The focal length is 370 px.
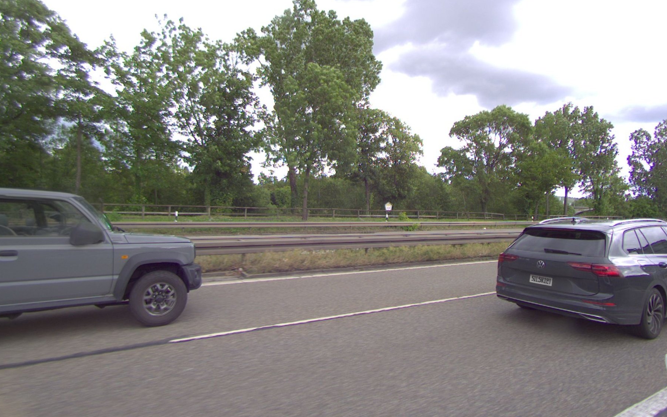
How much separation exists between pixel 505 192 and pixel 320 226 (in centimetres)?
4740

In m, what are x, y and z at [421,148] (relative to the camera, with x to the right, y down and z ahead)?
(9.13, -6.01, 38.29)

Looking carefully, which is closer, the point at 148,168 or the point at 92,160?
the point at 148,168

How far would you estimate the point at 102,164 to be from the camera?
3069cm

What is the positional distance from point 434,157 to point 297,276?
4872 centimetres

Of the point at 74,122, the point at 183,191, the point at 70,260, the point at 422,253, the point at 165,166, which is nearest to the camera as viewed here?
the point at 70,260

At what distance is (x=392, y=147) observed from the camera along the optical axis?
130ft

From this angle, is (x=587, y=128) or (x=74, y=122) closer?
(x=74, y=122)

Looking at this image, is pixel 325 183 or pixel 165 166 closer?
pixel 165 166

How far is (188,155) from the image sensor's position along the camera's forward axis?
2800cm

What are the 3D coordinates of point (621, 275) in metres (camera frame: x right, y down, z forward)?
(3.26, 0.73, 4.19)

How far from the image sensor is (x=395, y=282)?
25.1 ft

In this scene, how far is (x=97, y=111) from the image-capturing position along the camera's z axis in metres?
25.9

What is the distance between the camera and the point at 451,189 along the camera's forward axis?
189ft

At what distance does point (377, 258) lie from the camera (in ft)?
34.6

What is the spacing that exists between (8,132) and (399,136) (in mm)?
32307

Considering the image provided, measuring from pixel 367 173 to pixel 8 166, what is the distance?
2876 cm

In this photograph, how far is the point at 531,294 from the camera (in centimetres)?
400

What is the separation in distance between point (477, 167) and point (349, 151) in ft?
83.4

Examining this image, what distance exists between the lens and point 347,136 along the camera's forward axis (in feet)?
86.0

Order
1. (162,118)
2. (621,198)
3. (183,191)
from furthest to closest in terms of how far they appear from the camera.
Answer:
(621,198), (183,191), (162,118)

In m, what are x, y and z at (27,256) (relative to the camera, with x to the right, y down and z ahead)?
(-3.41, 0.51, 4.03)

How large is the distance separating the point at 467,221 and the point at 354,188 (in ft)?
49.2
